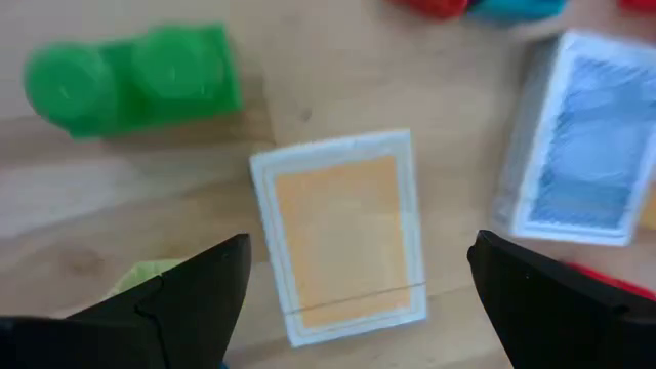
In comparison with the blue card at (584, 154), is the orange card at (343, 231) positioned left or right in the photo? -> left
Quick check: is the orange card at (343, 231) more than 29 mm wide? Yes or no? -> yes
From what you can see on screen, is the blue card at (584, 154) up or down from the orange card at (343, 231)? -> up
